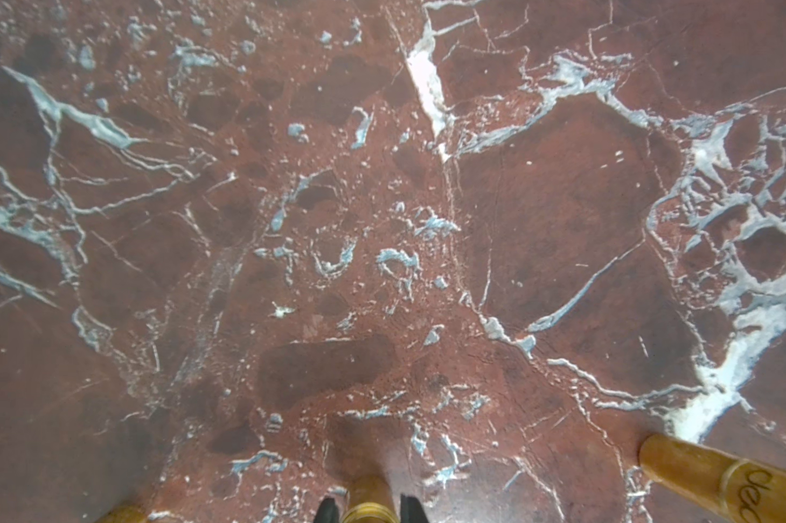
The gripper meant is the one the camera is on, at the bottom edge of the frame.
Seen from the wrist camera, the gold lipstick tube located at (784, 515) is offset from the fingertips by 0.111 meters to the right.
